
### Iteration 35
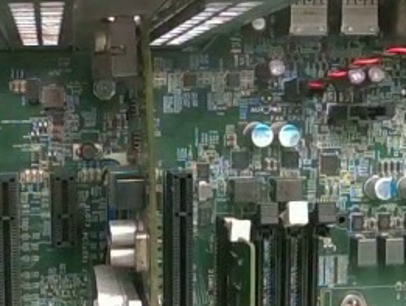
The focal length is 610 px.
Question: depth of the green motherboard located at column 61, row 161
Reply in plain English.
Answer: The estimated depth of the green motherboard located at column 61, row 161 from the camera is 22 centimetres.

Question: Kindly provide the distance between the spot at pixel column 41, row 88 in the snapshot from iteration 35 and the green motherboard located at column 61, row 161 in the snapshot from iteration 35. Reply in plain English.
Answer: The vector from the spot at pixel column 41, row 88 in the snapshot from iteration 35 to the green motherboard located at column 61, row 161 in the snapshot from iteration 35 has a length of 3 centimetres.


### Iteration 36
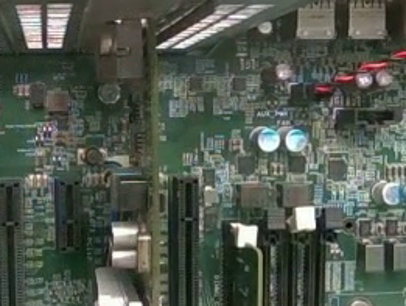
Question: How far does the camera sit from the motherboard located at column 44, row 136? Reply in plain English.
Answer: The z-distance from the camera to the motherboard located at column 44, row 136 is 21 centimetres.

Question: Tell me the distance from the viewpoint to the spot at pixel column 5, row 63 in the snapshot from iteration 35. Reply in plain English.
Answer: As far as I can tell, the spot at pixel column 5, row 63 in the snapshot from iteration 35 is 21 centimetres from the camera.

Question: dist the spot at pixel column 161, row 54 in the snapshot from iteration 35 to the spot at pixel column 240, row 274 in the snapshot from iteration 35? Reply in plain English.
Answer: The segment joining the spot at pixel column 161, row 54 in the snapshot from iteration 35 and the spot at pixel column 240, row 274 in the snapshot from iteration 35 has a length of 8 centimetres.

